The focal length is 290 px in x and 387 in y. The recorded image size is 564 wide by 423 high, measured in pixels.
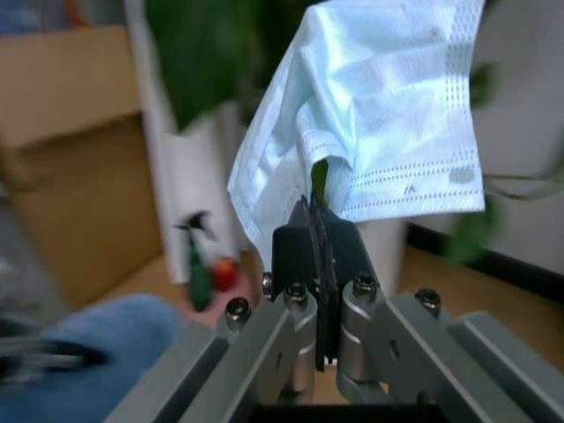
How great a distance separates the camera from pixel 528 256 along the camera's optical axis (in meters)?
0.79

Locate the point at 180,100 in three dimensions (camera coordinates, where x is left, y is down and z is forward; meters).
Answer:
(0.123, -0.101, 0.346)

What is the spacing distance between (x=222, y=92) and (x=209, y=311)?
572 mm

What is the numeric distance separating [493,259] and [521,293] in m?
0.09

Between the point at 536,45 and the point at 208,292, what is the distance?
3.042 ft

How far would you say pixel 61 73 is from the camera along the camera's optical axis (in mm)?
660

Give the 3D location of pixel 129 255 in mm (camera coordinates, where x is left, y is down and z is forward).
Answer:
(486, 107, 904)

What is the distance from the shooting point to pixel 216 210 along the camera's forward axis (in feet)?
2.61

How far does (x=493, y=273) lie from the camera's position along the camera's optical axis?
0.85 m

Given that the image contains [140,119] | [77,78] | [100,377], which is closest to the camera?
[100,377]

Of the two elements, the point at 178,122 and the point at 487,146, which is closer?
the point at 178,122

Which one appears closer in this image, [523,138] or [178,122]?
[178,122]

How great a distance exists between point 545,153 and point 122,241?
1.18 metres

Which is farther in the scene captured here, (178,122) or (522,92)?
(522,92)

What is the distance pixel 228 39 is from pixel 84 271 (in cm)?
77.1

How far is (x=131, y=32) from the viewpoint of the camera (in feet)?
2.43

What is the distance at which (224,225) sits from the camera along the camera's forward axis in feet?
2.66

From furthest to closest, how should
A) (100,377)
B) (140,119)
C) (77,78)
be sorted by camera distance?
(140,119), (77,78), (100,377)

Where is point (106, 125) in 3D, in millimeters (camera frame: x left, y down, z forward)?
(473, -173, 762)

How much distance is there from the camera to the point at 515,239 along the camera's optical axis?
0.80m

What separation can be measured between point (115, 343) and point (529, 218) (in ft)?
3.20

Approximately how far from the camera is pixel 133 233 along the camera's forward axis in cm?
89.9

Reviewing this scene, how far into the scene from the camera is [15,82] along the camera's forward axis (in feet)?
2.00
